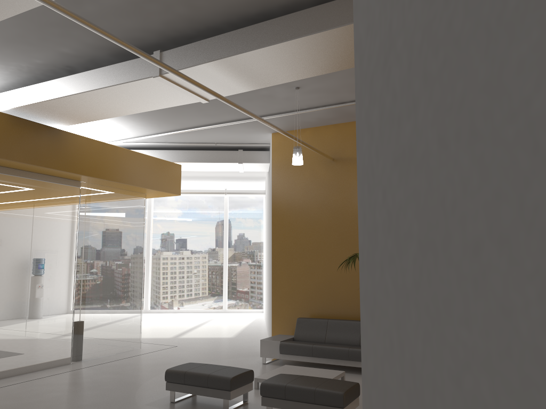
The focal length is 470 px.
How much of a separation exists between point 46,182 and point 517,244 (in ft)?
28.4

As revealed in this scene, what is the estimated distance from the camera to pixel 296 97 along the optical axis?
786 centimetres

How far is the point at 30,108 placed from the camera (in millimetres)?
7005

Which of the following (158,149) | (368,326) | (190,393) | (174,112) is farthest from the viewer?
(158,149)

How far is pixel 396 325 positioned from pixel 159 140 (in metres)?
9.93

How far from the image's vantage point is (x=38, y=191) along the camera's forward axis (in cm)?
803

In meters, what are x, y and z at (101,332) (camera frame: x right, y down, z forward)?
(-3.28, 2.43, 9.01)

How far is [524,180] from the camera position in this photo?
0.63 meters

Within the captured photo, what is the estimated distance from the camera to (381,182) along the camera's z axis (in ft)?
4.41

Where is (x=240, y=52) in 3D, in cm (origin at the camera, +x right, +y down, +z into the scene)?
(-36, -167, 519)

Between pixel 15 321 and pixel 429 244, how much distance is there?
26.6 feet

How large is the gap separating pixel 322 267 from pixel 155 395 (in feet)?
13.1

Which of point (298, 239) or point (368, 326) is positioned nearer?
point (368, 326)

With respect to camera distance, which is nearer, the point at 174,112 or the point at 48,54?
the point at 48,54

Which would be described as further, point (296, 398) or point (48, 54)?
point (48, 54)

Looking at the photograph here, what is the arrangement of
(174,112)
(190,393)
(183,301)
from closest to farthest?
(190,393)
(174,112)
(183,301)

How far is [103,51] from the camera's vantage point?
6161 mm

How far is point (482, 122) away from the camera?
0.75 m

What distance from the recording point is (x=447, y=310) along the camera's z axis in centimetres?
88

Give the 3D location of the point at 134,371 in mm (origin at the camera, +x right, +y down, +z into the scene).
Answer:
(-2272, 2743, 7735)

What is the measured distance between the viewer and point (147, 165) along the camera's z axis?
9695 mm

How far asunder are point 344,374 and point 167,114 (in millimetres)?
5456

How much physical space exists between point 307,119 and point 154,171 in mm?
3389
